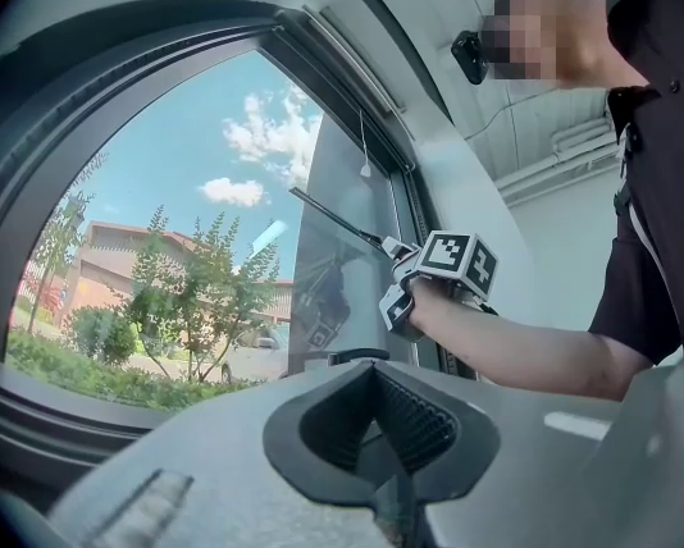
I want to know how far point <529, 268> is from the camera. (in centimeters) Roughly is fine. Estimated at 37 cm.
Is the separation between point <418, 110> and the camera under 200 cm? yes
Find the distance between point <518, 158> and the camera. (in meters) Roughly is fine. It's about 1.39 m away.
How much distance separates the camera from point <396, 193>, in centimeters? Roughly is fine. About 68 cm.
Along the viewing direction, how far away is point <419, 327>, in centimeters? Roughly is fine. 25 cm.
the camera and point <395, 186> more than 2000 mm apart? no
